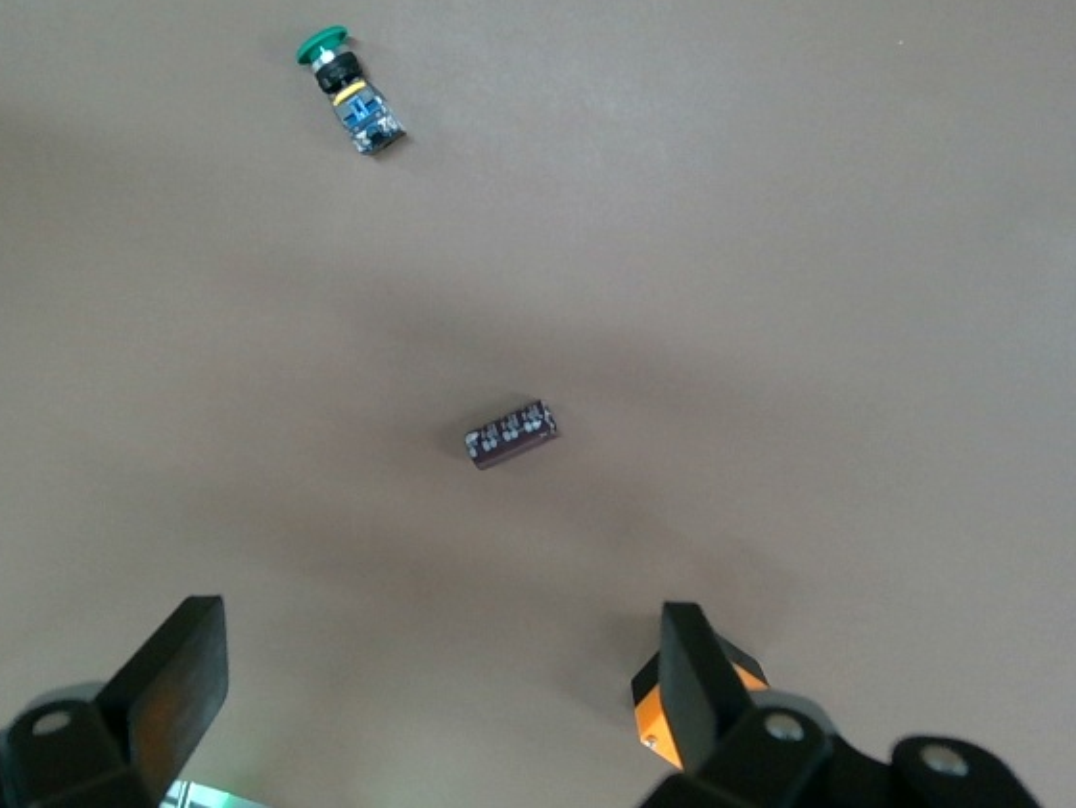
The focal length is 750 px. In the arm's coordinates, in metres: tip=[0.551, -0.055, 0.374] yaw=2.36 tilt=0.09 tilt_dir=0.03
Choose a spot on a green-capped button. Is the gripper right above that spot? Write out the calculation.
Green-capped button: pixel (346, 89)
Where the gripper would land: (512, 338)
Error right in the picture ≈ -0.104 m
Error up in the picture ≈ 0.167 m
Picture right, in the arm's axes = (cos(yaw), sin(yaw)) = (cos(2.36), sin(2.36)) = (-0.710, 0.704)
Picture up, in the arm's axes = (-sin(yaw), cos(yaw)) = (-0.704, -0.710)
Move = error right * picture right + error up * picture up = -0.104 * (-0.710, 0.704) + 0.167 * (-0.704, -0.710) = (-0.044, -0.192) m
New position = tip + move = (0.551, -0.055) + (-0.044, -0.192) = (0.507, -0.247) m
Length of the move = sqrt((-0.044)^2 + (-0.192)^2) = 0.197 m
Lined up (within 0.02 m)? 0.197 >= 0.02, so no
